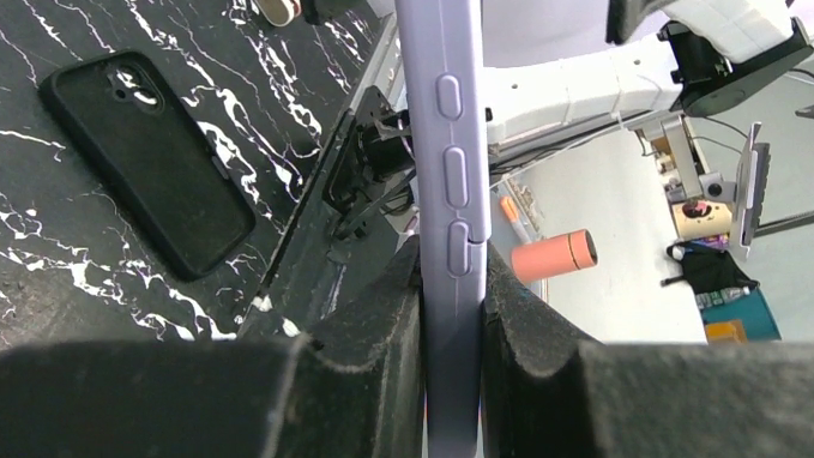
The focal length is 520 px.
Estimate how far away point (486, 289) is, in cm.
9.7
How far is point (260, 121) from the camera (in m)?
0.446
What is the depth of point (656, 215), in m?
2.791
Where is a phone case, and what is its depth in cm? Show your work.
Location: (110, 100)
Endpoints: (82, 62), (224, 255)
Size in pixels = √((224 − 82)² + (255 − 62)²) = 240 px
Actual size ≈ 15.1 cm
Distance = focal length × actual size / size in pixels = 520 × 15.1 / 240 = 32.7 cm
